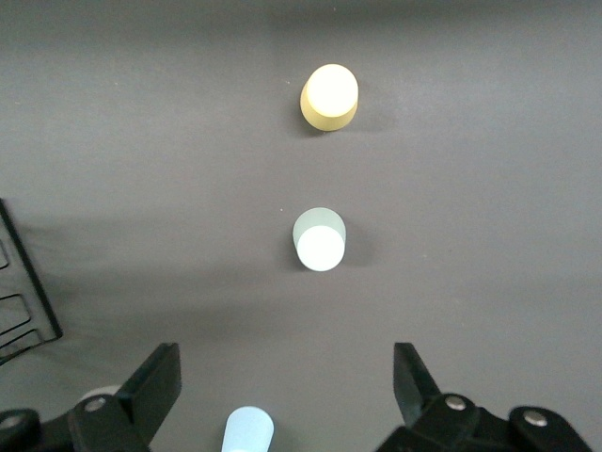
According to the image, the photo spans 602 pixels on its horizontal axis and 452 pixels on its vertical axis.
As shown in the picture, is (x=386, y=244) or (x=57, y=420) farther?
(x=386, y=244)

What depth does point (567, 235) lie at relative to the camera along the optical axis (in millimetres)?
513

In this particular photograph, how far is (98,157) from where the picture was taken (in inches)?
19.78

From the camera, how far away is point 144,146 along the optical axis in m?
0.498

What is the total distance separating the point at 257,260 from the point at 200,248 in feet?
0.272

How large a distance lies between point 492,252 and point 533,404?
0.854ft

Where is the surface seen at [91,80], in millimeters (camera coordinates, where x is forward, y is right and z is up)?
(483, -284, 197)

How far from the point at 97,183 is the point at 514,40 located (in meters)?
0.592

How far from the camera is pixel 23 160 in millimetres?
505

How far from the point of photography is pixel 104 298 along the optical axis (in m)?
0.541

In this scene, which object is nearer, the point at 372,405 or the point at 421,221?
the point at 421,221

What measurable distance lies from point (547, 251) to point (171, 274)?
1.789 feet

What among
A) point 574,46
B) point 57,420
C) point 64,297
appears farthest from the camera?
point 64,297

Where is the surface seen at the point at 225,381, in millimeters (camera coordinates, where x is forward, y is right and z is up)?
(564, -122, -240)

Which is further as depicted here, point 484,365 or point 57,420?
point 484,365

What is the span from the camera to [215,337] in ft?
1.804

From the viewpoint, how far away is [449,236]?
1.693 ft

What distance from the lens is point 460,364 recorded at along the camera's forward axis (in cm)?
55.3

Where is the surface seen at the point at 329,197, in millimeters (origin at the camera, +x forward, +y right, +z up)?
(508, 37, 42)

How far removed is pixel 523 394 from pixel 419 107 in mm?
466

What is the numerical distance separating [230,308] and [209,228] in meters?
0.124

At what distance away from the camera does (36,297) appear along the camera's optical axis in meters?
0.541

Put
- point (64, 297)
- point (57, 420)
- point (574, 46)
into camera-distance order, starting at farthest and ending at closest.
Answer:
point (64, 297)
point (574, 46)
point (57, 420)
